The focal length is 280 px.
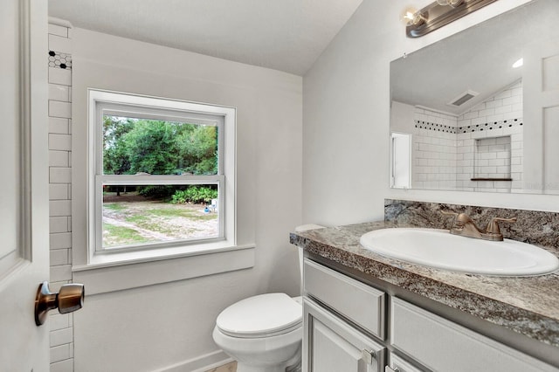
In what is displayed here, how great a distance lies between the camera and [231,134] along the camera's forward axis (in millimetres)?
1867

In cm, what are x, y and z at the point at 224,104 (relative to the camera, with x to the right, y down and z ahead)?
(-35, -52, 176)

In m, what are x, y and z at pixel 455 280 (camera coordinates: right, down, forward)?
(0.38, 0.21, 0.60)

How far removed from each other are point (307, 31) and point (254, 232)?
131 centimetres

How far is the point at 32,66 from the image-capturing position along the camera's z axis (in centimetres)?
44

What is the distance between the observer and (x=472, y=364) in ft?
1.85

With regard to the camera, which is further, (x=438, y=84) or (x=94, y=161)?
(x=94, y=161)

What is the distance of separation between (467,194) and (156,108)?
175 cm

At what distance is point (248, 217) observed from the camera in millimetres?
1847

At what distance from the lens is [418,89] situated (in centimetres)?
133

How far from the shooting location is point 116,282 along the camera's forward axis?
147cm

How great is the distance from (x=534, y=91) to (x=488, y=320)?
2.82 feet

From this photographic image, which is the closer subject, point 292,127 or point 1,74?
point 1,74

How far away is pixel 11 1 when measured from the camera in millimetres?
385

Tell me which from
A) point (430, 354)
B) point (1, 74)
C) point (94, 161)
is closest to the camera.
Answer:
point (1, 74)

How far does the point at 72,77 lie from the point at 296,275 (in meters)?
1.79

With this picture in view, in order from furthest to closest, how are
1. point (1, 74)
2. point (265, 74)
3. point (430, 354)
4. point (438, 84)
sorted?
1. point (265, 74)
2. point (438, 84)
3. point (430, 354)
4. point (1, 74)

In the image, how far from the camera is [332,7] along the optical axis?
155cm

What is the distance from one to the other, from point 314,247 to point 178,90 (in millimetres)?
1242

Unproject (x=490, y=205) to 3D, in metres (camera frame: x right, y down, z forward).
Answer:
(0.81, 0.08, 1.06)

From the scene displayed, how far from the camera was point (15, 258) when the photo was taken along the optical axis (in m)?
0.39

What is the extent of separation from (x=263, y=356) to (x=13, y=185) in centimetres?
125

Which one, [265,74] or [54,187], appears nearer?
[54,187]
